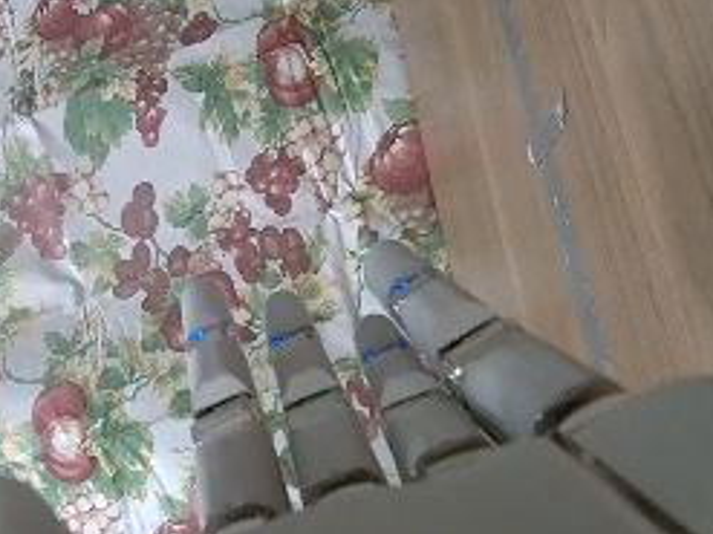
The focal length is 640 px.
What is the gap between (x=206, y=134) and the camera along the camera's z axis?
0.668 metres

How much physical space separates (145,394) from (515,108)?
0.375 metres

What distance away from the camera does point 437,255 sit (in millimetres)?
643

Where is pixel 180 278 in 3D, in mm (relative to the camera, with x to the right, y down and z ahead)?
(-182, 10, 643)

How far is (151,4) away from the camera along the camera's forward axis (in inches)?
27.95

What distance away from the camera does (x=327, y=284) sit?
2.101ft

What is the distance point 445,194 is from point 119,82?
35.4 cm

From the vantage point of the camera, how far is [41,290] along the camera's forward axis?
2.092 ft

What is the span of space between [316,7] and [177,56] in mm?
150

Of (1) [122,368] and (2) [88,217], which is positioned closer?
(1) [122,368]

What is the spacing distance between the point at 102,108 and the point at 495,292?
0.434m

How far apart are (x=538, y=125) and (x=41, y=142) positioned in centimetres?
51.1

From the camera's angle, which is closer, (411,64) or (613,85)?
(613,85)

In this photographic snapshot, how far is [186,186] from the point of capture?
66.3 centimetres

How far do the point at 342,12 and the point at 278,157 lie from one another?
0.499 feet

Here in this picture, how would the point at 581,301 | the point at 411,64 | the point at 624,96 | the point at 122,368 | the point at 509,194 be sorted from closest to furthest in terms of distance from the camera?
1. the point at 624,96
2. the point at 581,301
3. the point at 509,194
4. the point at 122,368
5. the point at 411,64

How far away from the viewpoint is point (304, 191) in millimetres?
666

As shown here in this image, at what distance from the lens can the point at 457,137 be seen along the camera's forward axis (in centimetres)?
53.5

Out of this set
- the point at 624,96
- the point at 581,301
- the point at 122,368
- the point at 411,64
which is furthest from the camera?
the point at 411,64

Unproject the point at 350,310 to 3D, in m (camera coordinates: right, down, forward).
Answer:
(-0.010, 0.039, 0.630)

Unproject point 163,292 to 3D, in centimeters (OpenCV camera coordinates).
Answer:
(-20.0, 2.3, 63.7)

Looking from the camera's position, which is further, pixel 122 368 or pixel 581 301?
pixel 122 368

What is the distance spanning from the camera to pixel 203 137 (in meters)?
0.667
